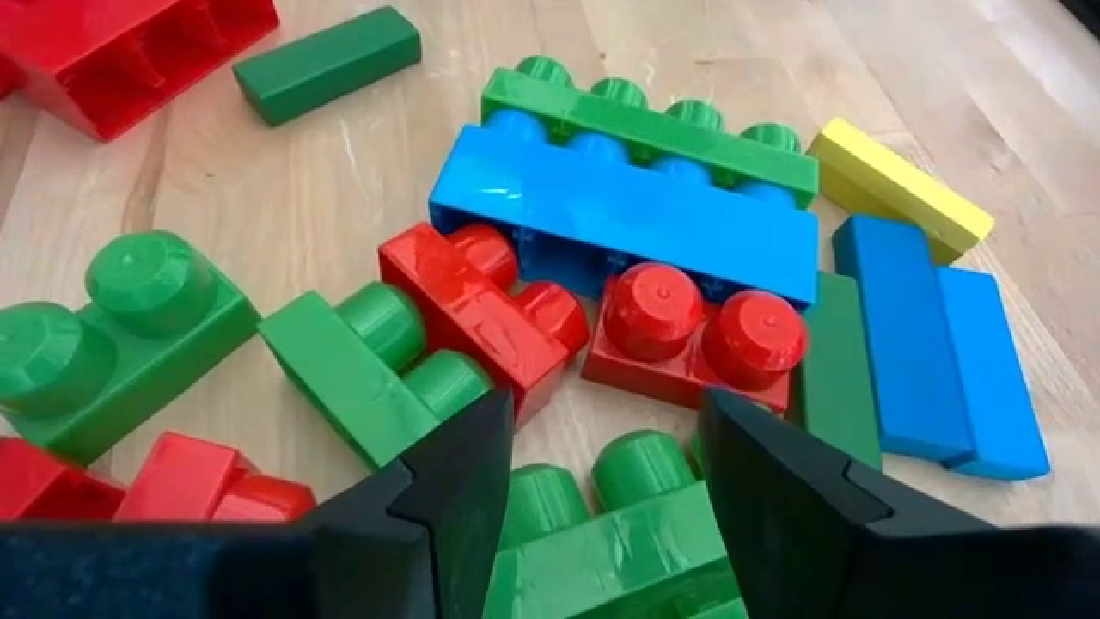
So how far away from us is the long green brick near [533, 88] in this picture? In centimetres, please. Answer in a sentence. From the viewpoint of this photo, the long green brick near [533, 88] is 21 cm away.
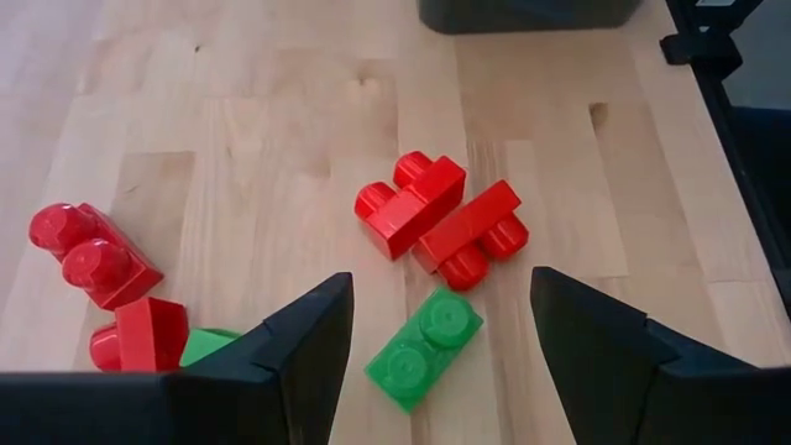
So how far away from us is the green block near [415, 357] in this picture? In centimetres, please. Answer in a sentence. From the viewpoint of this photo, the green block near [415, 357] is 19 cm away.
